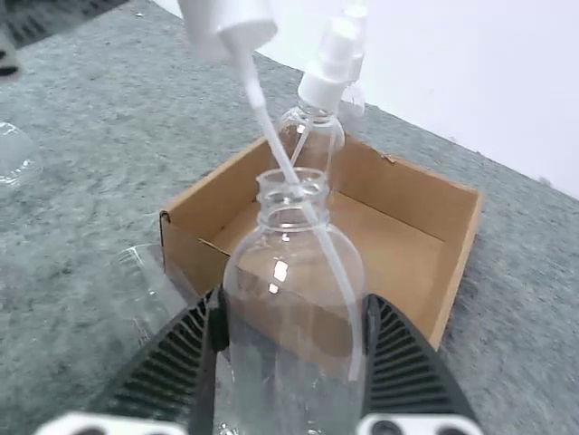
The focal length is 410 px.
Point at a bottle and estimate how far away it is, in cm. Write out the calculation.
Pixel: (292, 351)
Edge pixels: (227, 301), (362, 301)
Size in the image = 362 − 227 = 135 px
True size ≈ 4.2 cm
Depth = focal length × true size ÷ size in the image = 410 × 4.2 ÷ 135 = 12.8 cm
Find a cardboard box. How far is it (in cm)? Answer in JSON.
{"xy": [411, 221], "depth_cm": 33.6}
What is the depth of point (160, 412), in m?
0.080
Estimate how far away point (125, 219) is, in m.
0.302
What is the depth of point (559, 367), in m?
0.285
